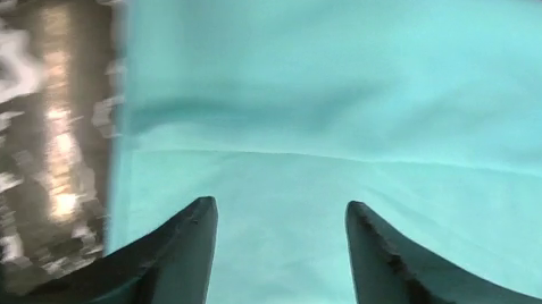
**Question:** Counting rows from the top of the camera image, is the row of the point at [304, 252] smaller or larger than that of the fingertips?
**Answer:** larger

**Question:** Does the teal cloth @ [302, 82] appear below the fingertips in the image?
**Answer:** no

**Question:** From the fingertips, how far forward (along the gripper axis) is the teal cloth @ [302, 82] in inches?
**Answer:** 4.2

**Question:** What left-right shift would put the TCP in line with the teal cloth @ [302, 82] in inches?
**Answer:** right 0.4

